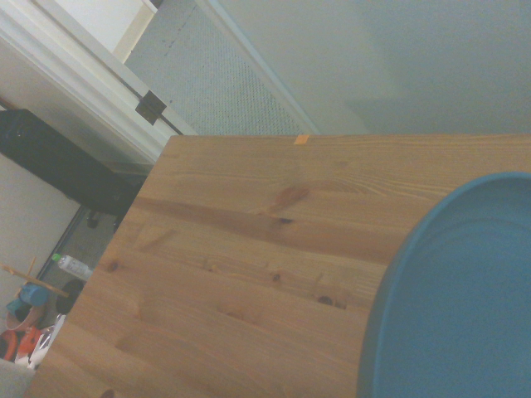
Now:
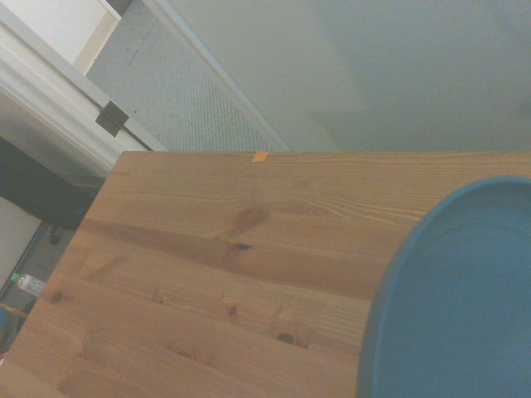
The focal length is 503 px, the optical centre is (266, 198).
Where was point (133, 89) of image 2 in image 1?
[169, 80]
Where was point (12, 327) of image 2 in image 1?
[53, 305]
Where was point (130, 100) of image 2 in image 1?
[166, 90]
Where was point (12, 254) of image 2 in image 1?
[54, 236]
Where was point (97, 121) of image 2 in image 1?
[137, 110]
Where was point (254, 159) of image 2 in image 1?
[296, 142]
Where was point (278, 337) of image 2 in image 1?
[318, 299]
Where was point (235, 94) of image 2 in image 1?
[273, 83]
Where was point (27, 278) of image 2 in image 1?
[68, 258]
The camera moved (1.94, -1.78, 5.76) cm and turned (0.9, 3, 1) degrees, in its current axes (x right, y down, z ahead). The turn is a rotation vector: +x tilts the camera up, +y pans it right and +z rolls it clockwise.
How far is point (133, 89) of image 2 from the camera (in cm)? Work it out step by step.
In image 1: (169, 80)
Lens distortion: small
With the camera's turn undone = (169, 80) rotated by (-0.9, -3, -1) degrees = (140, 89)
Disparity in x = 140 - 133 = 7 px, too small to triangulate
Estimated depth ≈ 276.9 cm
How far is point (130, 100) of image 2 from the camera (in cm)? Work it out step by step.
In image 1: (166, 90)
Lens distortion: small
With the camera's turn undone = (166, 90) rotated by (-0.9, -3, -1) degrees = (137, 99)
Disparity in x = 137 - 130 = 7 px, too small to triangulate
Estimated depth ≈ 272.0 cm
